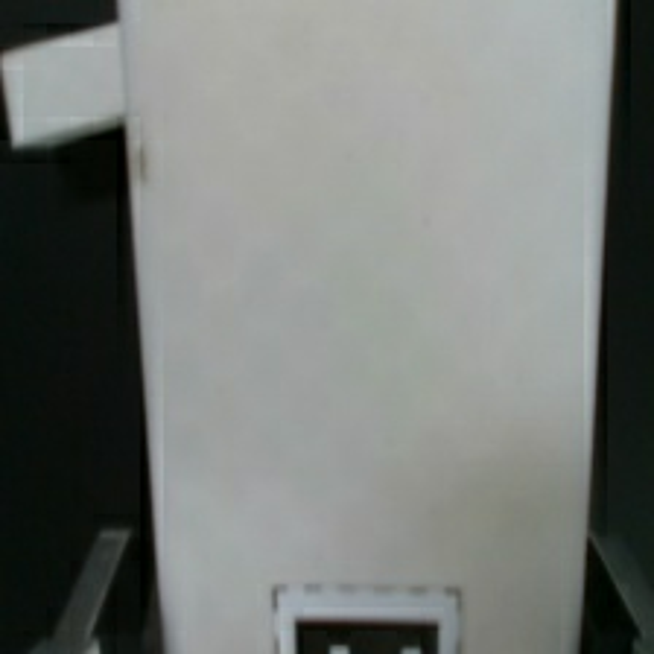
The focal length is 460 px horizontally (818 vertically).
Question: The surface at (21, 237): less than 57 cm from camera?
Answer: Yes.

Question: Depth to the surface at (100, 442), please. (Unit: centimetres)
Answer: About 24.1 cm.

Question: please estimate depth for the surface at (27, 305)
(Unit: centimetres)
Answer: About 23.1 cm.

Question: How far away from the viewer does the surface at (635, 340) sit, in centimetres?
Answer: About 24.7 cm.

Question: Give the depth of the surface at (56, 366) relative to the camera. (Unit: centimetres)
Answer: About 23.5 cm.

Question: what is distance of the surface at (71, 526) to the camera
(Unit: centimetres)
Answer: About 24.5 cm.

